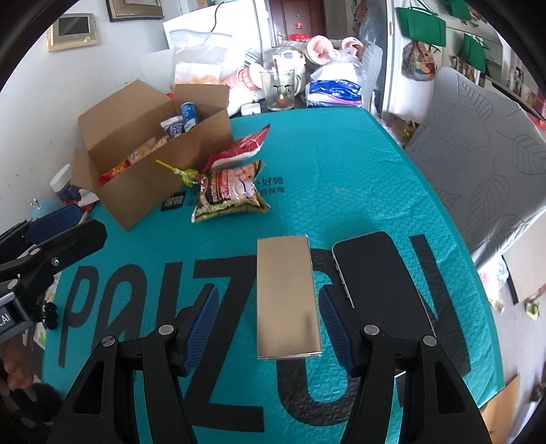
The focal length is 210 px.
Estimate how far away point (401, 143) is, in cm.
144.5
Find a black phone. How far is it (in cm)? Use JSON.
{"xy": [378, 282], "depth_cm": 17.7}
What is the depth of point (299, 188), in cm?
27.4
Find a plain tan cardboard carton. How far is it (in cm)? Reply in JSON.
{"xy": [126, 119], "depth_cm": 34.6}
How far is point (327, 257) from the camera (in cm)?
20.8
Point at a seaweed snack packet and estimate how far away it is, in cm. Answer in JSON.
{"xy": [226, 191], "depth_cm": 22.7}
